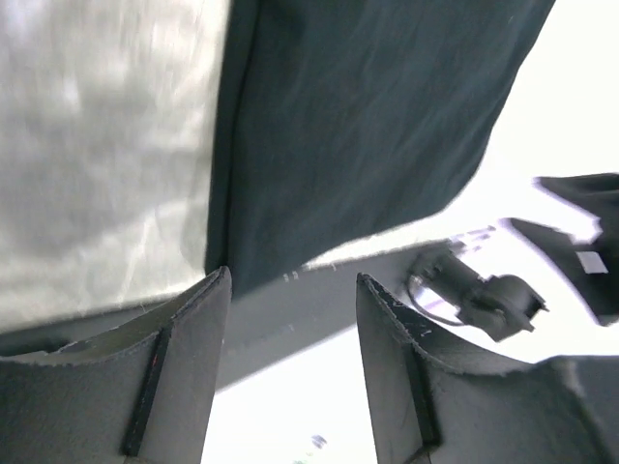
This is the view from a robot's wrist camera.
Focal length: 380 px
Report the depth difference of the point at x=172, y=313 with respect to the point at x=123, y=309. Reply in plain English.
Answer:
About -3.9 inches.
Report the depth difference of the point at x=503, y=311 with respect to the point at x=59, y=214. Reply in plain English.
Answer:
About 13.7 inches.
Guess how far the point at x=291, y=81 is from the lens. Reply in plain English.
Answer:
Its depth is about 6.4 inches.
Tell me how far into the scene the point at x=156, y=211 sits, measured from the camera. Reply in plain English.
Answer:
The camera is 6.8 inches from the point at x=156, y=211.
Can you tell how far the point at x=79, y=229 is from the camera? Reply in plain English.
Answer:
Roughly 6.0 inches.
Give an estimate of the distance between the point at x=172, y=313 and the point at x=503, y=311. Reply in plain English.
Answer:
The distance is about 19.5 inches.
